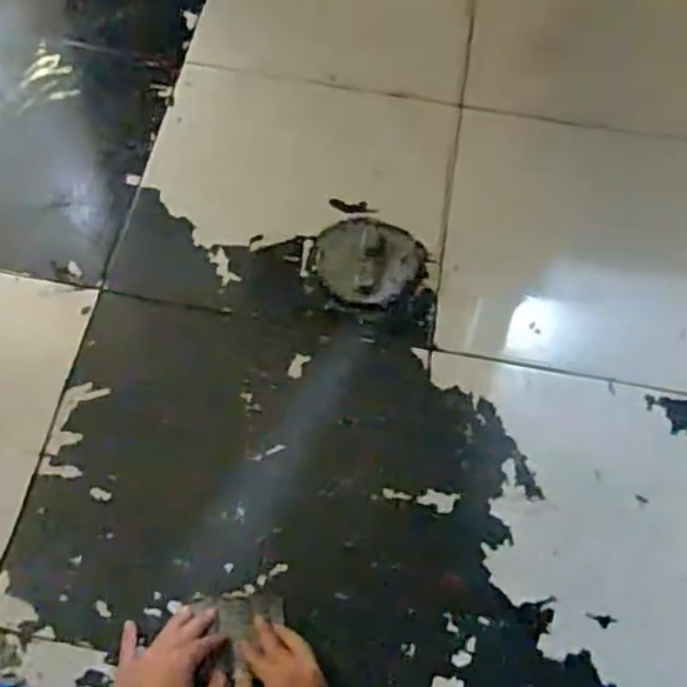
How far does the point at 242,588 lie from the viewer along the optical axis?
762 millimetres

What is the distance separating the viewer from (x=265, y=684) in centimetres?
66.2

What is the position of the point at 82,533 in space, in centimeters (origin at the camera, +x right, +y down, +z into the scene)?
(-27.7, 20.1, 78.2)

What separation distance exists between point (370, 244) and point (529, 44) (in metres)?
0.413

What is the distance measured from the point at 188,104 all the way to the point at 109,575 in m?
0.704

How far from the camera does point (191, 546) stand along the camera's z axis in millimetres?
785

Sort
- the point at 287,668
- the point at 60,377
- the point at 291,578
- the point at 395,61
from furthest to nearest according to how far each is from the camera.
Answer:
the point at 395,61
the point at 60,377
the point at 291,578
the point at 287,668

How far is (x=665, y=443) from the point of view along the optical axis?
0.898 meters

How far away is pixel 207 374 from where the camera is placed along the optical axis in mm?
891

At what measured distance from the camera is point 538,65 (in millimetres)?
1158

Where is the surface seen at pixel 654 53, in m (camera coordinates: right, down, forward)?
(0.412, -0.385, 1.092)

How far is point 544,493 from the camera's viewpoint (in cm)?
84.9

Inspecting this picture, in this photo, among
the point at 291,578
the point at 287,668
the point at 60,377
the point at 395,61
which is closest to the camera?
the point at 287,668

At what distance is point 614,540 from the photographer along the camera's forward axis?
831 millimetres

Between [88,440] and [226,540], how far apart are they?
0.196 m

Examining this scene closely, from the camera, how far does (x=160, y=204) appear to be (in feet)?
3.367

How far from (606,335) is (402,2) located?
1.978 feet

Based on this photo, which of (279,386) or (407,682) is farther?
(279,386)

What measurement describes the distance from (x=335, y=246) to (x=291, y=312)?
112mm

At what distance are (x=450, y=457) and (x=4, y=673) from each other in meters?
0.512

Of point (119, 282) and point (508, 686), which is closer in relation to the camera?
point (508, 686)

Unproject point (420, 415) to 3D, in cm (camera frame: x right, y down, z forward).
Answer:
(8.7, 8.4, 88.6)

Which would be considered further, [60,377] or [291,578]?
[60,377]
